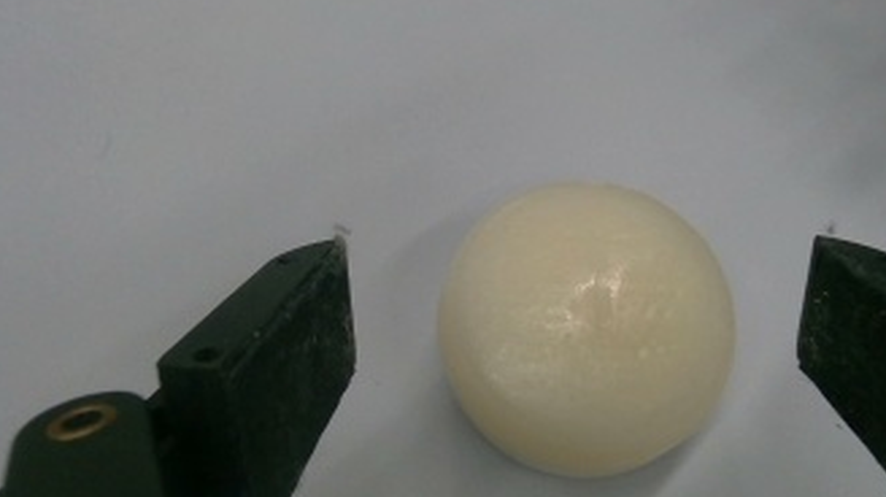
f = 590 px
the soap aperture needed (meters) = 0.065
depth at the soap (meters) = 0.120
